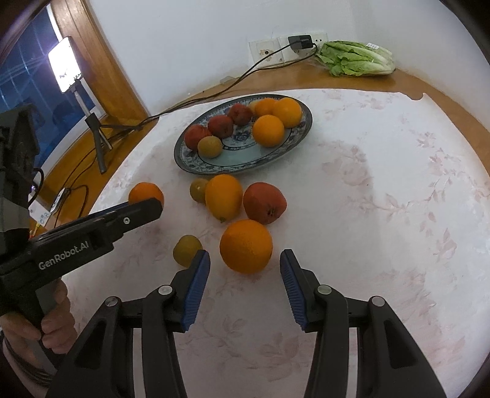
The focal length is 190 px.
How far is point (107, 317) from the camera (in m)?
0.051
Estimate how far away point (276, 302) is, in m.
0.112
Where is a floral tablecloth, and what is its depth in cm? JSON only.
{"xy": [383, 214], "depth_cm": 12.2}
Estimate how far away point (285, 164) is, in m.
0.181
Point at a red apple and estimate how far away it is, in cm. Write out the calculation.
Location: (264, 203)
Endpoints: (247, 187), (278, 218)
Span in pixels = √((278 − 247)² + (218 − 187)²) = 44 px
Real span ≈ 3.2 cm
Distance = focal length × real span ÷ span in pixels = 190 × 3.2 ÷ 44 = 13.8 cm
